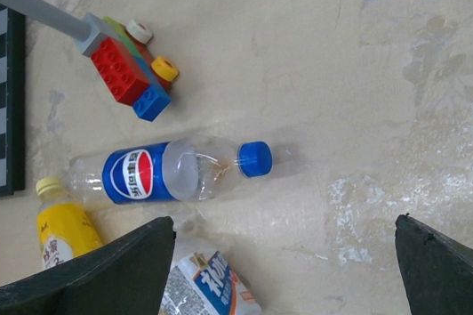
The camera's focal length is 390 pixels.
the blue cap at (255, 158) how wide
Answer in inches. Round it. Reply in plain English. In reality, the blue cap at (255, 158) is 1 in wide.
How far should the jaws open to grab the blue-labelled bottle at (190, 168) (inches)? Round it. Reply in plain English. The breadth of the blue-labelled bottle at (190, 168) is about 2 in.
How far does the yellow bottle at (67, 234) sit from the blue cap at (255, 158) (inches)? Round it. Reply in plain English. In the real scene, the blue cap at (255, 158) and the yellow bottle at (67, 234) are separated by 9 in, point to point.
